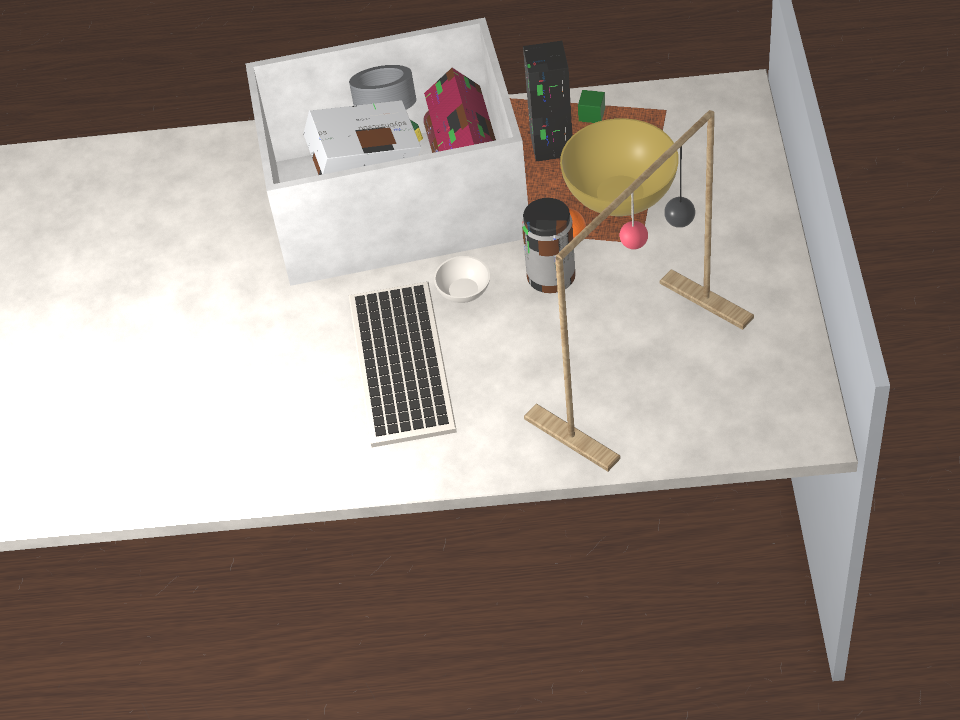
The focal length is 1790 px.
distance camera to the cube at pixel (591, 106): 3.05 m
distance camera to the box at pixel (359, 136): 2.76 m
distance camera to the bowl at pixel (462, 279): 2.87 m
